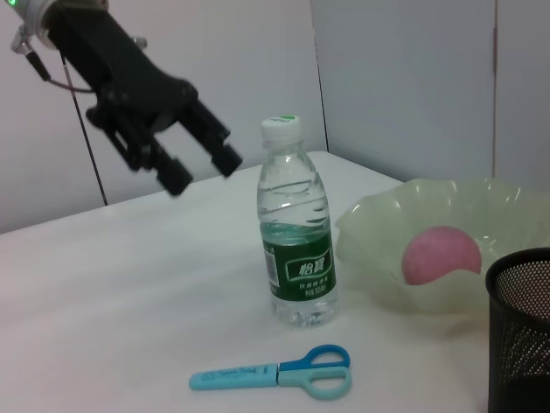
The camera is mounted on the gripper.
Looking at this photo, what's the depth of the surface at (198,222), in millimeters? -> 719 mm, roughly.
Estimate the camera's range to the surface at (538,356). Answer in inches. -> Approximately 10.8 in.
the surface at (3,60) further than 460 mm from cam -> Yes
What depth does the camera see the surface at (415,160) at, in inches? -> 29.3 in or so.
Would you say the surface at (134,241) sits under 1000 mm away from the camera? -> Yes
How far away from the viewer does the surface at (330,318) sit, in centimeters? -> Roughly 46.6 cm.
